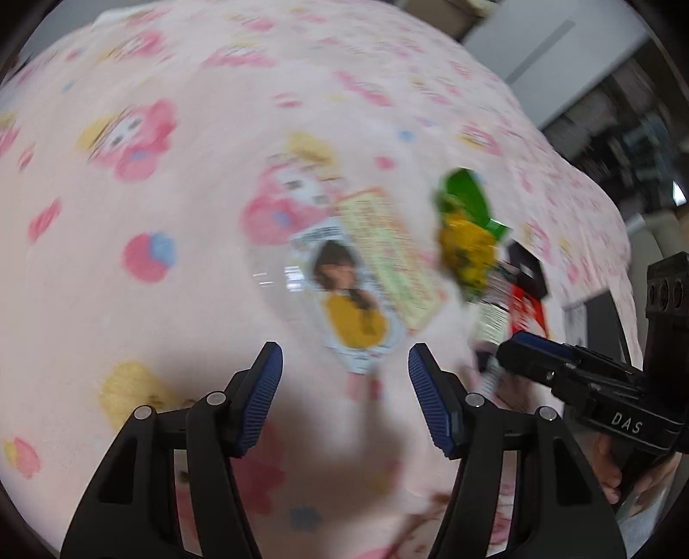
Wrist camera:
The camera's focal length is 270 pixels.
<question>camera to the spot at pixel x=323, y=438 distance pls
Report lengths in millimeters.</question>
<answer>123</answer>
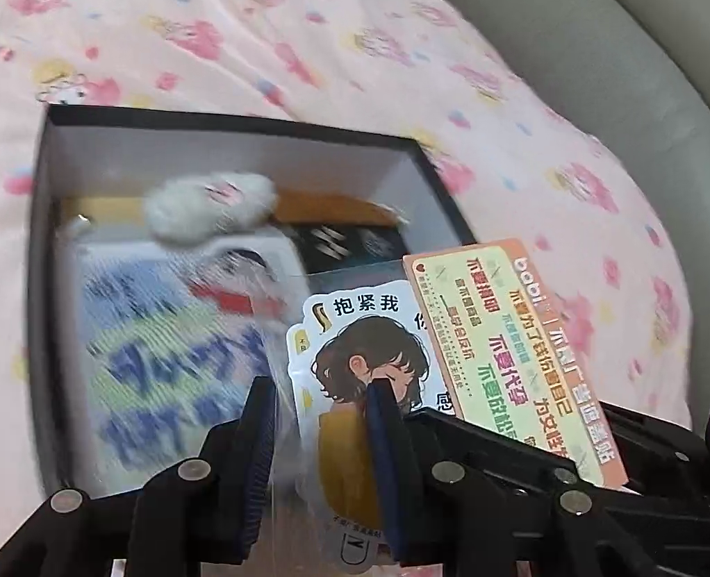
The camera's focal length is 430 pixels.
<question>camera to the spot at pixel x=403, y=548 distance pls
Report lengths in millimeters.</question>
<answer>69</answer>
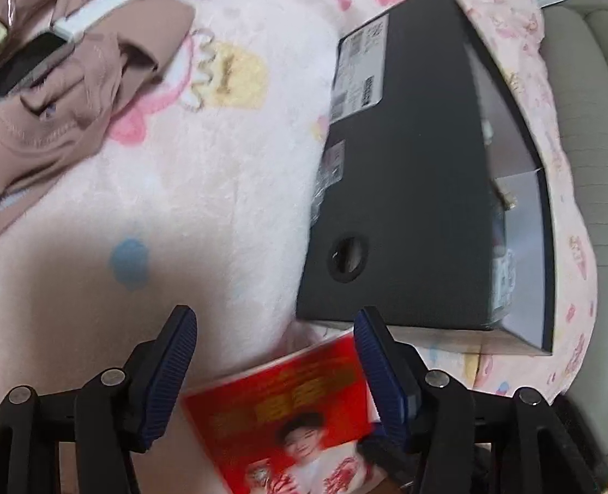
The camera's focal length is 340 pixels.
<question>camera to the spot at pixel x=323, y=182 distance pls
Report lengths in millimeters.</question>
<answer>199</answer>
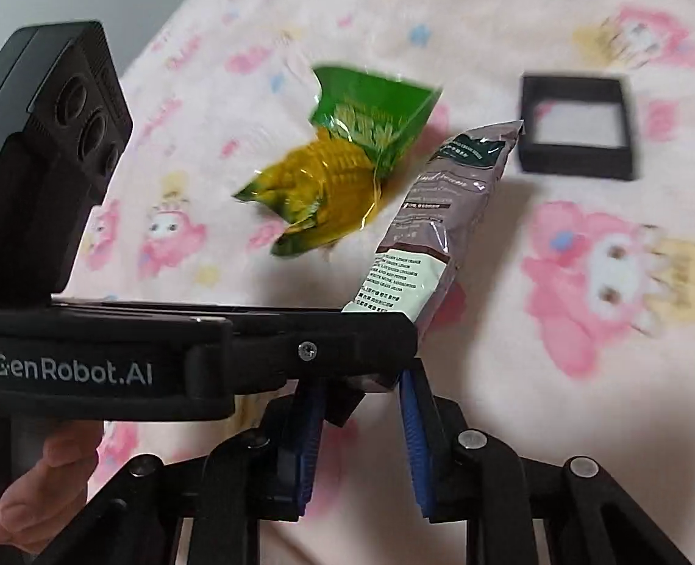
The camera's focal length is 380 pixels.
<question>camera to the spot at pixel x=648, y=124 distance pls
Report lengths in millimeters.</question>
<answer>144</answer>
